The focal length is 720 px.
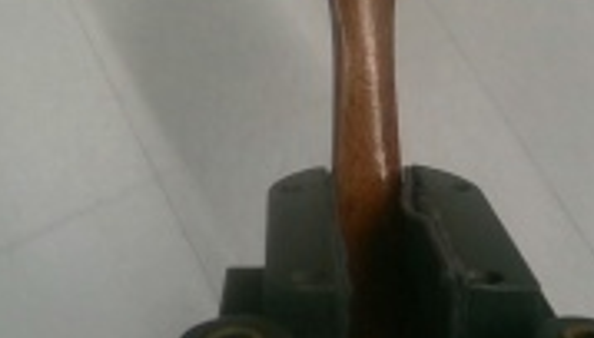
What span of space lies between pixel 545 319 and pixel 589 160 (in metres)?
0.141

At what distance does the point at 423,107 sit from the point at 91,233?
0.096 m

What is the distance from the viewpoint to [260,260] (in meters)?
0.188

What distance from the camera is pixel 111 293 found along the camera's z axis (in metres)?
0.183

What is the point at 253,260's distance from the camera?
7.38 inches

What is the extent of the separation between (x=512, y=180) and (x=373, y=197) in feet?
0.371

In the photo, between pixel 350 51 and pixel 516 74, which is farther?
pixel 516 74

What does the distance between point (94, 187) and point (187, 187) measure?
0.96 inches

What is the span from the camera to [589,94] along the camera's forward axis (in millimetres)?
207

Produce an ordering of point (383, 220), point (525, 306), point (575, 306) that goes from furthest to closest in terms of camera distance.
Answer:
point (575, 306)
point (383, 220)
point (525, 306)

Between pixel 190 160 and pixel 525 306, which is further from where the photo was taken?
pixel 190 160

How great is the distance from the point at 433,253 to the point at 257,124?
0.406 ft

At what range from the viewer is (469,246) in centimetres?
7.9

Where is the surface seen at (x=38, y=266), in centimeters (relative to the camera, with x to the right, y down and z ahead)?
(-6.6, 2.5, 18.4)

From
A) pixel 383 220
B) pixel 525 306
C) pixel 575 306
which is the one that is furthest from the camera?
pixel 575 306

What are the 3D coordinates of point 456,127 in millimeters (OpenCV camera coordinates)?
(45, -12, 202)

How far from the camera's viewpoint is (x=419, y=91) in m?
0.204

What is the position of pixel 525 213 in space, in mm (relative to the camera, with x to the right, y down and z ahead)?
(62, 12, 195)

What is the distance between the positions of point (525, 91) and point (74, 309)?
137 millimetres

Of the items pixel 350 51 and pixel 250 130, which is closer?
pixel 350 51

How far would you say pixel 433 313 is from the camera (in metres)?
0.079

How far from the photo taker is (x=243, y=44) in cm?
20.6

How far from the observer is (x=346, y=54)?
10.3 cm
